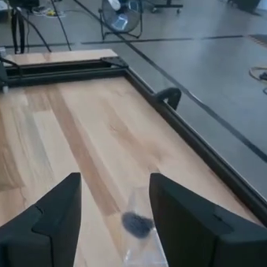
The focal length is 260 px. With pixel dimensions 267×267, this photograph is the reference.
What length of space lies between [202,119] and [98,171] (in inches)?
74.68

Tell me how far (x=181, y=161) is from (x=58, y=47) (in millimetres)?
2657

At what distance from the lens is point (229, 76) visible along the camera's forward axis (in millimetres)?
2932

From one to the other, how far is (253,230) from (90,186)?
345 millimetres

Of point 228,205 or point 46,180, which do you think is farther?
point 228,205

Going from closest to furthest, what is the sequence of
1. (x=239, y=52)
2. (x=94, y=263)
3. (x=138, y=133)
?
(x=94, y=263) < (x=138, y=133) < (x=239, y=52)

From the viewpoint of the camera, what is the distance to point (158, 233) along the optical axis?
0.097 m

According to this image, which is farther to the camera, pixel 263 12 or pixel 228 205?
pixel 263 12

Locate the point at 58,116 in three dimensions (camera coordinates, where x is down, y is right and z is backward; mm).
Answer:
(-36, -153, -508)

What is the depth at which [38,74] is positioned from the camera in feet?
1.951

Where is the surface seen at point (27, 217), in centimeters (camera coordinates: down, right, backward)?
(2.2, -2.8, -6.3)

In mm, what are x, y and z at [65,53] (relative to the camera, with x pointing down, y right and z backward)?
(-232, -198, -722)

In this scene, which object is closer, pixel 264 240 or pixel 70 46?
pixel 264 240

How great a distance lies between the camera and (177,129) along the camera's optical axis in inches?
21.62

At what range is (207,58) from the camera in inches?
127.54

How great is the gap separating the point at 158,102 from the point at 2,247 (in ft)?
1.871

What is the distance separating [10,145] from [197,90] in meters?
2.342

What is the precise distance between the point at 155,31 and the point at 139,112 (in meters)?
3.395

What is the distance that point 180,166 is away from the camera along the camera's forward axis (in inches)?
18.59

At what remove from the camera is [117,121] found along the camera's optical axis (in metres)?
0.536

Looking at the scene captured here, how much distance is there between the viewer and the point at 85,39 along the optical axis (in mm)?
3035

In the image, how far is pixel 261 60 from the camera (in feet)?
11.406

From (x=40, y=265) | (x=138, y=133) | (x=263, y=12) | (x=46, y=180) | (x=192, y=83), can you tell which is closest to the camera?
(x=40, y=265)
